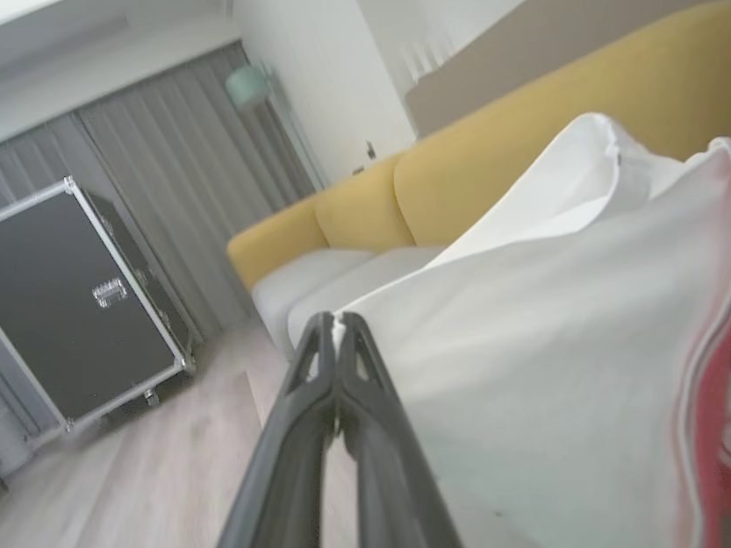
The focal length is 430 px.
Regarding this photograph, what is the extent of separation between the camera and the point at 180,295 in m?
3.322

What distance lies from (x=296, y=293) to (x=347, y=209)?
24.85 inches

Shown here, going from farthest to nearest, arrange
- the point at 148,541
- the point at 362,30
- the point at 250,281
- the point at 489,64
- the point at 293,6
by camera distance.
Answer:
the point at 250,281
the point at 293,6
the point at 362,30
the point at 489,64
the point at 148,541

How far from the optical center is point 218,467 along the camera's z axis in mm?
1399

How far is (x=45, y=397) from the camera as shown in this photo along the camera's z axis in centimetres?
209.1

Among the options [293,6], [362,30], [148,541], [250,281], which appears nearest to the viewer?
[148,541]

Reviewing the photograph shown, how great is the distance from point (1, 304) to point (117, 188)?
4.624ft

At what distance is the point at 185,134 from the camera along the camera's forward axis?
10.842 feet

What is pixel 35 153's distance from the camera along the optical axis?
9.690 ft

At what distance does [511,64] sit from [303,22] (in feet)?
4.740

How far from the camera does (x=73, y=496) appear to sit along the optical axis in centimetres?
166.3

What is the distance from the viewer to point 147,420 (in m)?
2.162

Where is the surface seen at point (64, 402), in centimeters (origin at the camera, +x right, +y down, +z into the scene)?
(-160.7, 68.5, 212.4)

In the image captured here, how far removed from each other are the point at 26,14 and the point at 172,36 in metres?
1.053

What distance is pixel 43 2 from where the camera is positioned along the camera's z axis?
2279 mm

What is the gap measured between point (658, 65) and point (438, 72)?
1037mm

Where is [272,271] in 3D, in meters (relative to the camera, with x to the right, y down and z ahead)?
(-0.600, -0.016, 2.727)

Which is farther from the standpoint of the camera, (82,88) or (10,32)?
(82,88)

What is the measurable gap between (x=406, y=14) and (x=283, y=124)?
6.110ft

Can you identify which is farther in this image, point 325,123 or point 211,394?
point 325,123

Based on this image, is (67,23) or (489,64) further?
(67,23)

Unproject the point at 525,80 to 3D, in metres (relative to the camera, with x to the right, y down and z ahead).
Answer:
(0.472, -0.576, 1.322)

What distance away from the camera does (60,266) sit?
2.091 meters
